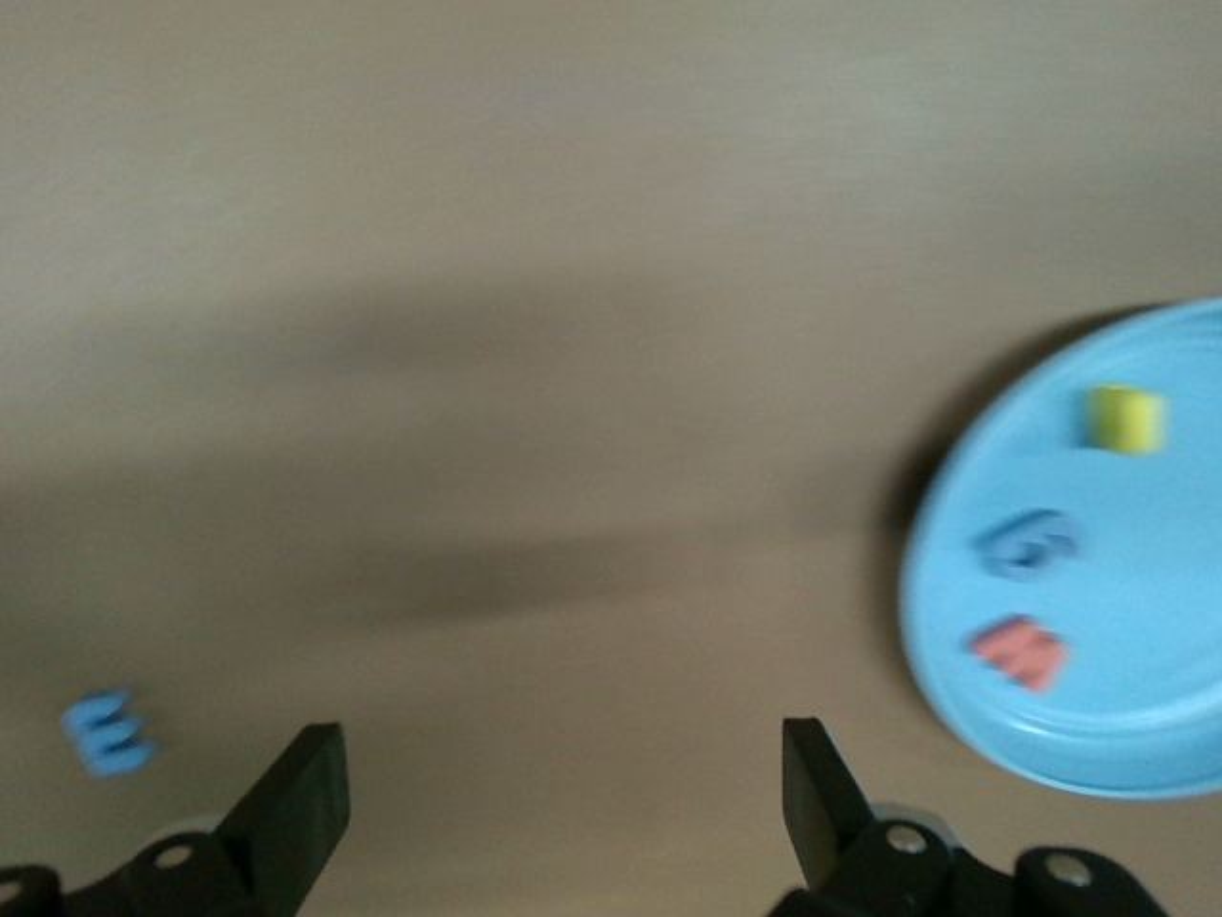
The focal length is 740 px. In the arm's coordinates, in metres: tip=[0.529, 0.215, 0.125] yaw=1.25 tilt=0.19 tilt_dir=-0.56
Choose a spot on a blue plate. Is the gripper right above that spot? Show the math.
Blue plate: at (1148, 631)
Spot straight below the gripper: (599, 515)
Offset right in the picture ≈ 0.220 m
Offset up in the picture ≈ -0.049 m
Picture right, in the arm's axes = (cos(yaw), sin(yaw)) = (cos(1.25), sin(1.25)) = (0.315, 0.949)
Picture up, in the arm's axes = (-sin(yaw), cos(yaw)) = (-0.949, 0.315)
Move = offset right · picture right + offset up · picture up = 0.220 · (0.315, 0.949) + (-0.049) · (-0.949, 0.315) = (0.116, 0.193) m
Target = tip + move = (0.529, 0.215) + (0.116, 0.193) = (0.645, 0.408) m
Distance to move = √(0.116² + 0.193²) = 0.225 m
Lined up (within 0.02 m)? 0.225 ≥ 0.02, so no
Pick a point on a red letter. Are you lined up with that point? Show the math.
Red letter: at (1018, 654)
Spot straight below the gripper: (599, 515)
Offset right in the picture ≈ 0.168 m
Offset up in the picture ≈ -0.057 m
Picture right, in the arm's axes = (cos(yaw), sin(yaw)) = (cos(1.25), sin(1.25)) = (0.315, 0.949)
Picture up, in the arm's axes = (-sin(yaw), cos(yaw)) = (-0.949, 0.315)
Move = offset right · picture right + offset up · picture up = 0.168 · (0.315, 0.949) + (-0.057) · (-0.949, 0.315) = (0.107, 0.141) m
Target = tip + move = (0.529, 0.215) + (0.107, 0.141) = (0.636, 0.356) m
Distance to move = √(0.107² + 0.141²) = 0.177 m
Lined up (within 0.02 m)? 0.177 ≥ 0.02, so no
